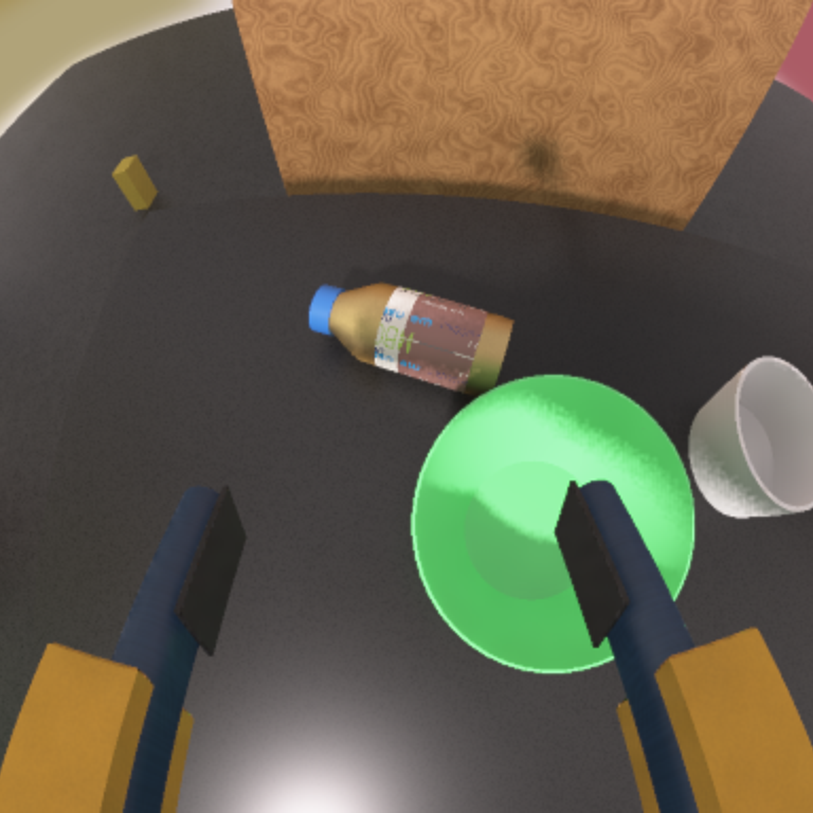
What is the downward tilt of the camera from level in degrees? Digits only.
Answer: 69
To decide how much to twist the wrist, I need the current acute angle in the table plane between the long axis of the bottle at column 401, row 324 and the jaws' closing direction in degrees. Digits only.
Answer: 21
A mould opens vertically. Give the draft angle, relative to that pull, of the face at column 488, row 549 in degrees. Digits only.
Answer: 90
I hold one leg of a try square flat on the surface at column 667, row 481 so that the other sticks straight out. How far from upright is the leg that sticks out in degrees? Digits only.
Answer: 77
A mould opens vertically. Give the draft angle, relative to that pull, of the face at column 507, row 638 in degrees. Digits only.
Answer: 24
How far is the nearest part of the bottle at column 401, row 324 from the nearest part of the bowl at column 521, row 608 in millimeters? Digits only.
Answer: 15
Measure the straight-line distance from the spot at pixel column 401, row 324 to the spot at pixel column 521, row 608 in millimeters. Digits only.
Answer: 168
